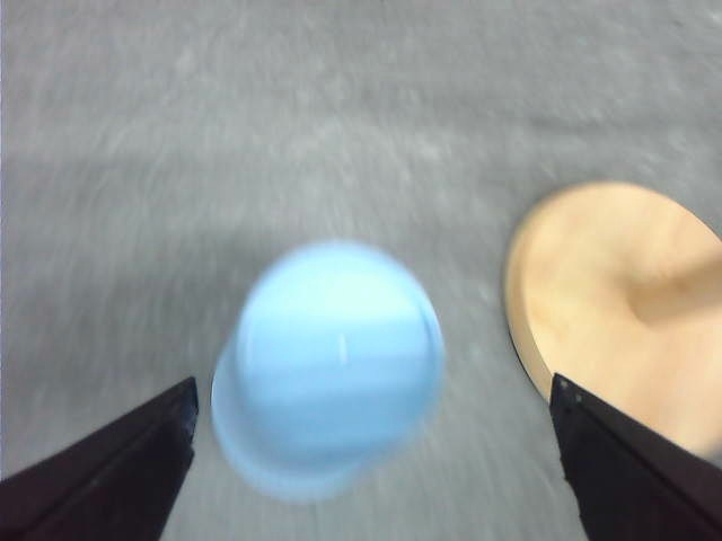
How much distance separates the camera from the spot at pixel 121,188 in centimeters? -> 26.0 cm
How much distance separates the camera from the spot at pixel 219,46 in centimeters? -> 30.0 cm
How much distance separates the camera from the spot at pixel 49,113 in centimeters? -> 26.5 cm
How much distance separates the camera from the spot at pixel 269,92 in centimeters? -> 29.6 cm
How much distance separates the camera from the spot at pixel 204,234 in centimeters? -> 26.1 cm
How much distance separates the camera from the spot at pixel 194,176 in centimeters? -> 27.0 cm
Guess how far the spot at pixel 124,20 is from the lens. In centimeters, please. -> 29.3 cm
